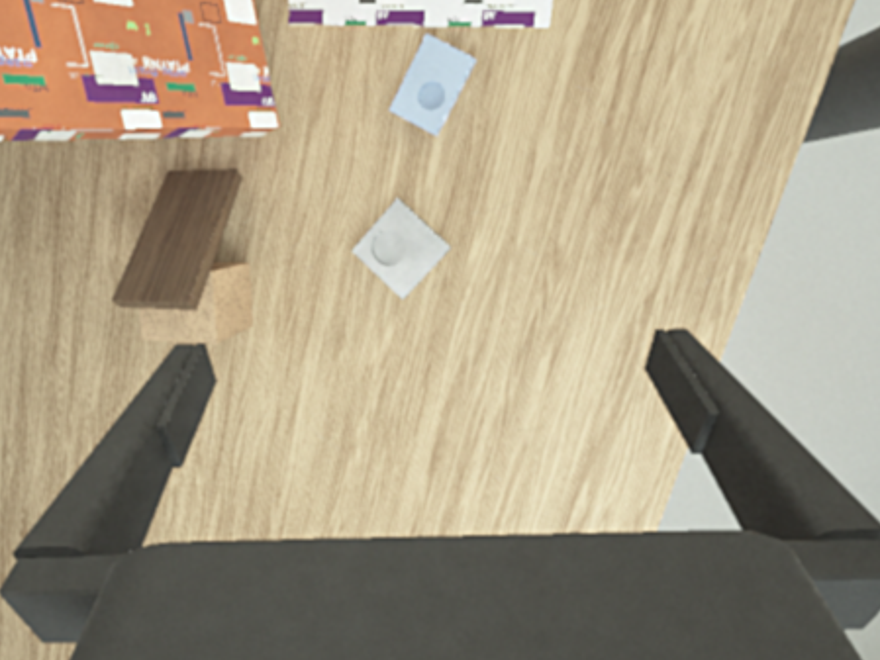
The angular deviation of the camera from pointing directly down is 16 degrees.
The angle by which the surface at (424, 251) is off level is 0 degrees.
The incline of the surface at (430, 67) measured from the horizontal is 0 degrees.
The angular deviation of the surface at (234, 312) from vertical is 0 degrees.
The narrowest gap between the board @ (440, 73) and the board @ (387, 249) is 2 inches.
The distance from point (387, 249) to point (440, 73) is 6 inches.
